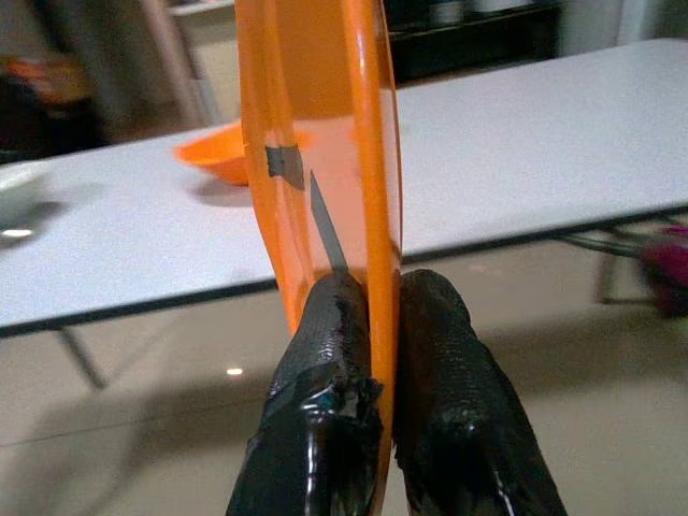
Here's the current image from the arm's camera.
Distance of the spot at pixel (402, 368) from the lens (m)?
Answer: approx. 0.068 m
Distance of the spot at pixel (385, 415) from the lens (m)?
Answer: approx. 0.064 m
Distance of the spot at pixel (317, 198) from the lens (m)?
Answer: approx. 0.121 m
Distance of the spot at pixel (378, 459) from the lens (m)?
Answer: approx. 0.061 m
